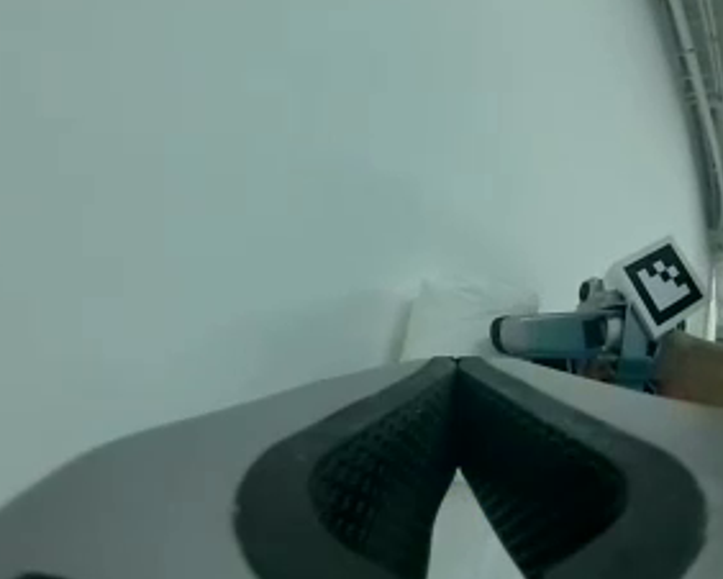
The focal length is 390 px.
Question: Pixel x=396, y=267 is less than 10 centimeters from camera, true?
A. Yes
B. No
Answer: B. No

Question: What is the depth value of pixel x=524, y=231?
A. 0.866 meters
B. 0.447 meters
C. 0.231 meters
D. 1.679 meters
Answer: B. 0.447 meters

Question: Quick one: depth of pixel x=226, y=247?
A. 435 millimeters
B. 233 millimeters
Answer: B. 233 millimeters

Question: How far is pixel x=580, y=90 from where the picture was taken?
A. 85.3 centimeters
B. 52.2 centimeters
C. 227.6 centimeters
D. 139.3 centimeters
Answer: B. 52.2 centimeters

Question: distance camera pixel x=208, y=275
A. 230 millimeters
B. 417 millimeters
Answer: A. 230 millimeters

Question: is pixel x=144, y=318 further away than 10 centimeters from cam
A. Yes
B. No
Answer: A. Yes

